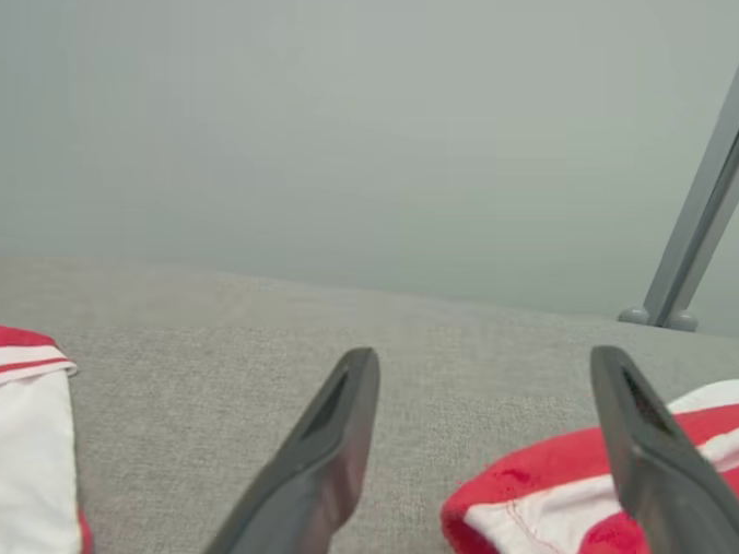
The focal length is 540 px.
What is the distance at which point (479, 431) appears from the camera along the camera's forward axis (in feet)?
0.768

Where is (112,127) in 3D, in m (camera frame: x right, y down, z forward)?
(-0.253, -0.150, 0.624)

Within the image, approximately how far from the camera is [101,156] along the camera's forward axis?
64.0 centimetres

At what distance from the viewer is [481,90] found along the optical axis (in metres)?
0.552

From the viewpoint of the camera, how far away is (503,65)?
1.766ft

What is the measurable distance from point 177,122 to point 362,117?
7.31 inches

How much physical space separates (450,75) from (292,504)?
1.770 feet

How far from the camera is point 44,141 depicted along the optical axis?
64.0 cm

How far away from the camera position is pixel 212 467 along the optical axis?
0.696 feet

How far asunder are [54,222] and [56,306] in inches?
16.24

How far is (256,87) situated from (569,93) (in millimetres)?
313

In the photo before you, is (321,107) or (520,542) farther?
(321,107)

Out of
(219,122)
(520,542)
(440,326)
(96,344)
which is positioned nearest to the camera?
(520,542)

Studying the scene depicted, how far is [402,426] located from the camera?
0.235 m

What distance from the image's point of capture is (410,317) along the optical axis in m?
0.334

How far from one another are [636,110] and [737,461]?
0.450 m

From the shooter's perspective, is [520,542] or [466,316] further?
[466,316]

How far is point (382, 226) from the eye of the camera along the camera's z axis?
0.635 metres

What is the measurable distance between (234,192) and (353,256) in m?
0.142

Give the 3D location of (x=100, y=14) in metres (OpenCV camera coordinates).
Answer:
(-0.242, -0.240, 0.574)

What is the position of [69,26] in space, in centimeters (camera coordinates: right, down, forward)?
(-27.2, -23.1, 58.3)

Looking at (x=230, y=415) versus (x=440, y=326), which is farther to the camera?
(x=440, y=326)

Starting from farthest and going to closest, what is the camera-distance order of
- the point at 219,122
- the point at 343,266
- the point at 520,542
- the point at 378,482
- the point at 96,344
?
the point at 343,266 → the point at 219,122 → the point at 96,344 → the point at 378,482 → the point at 520,542
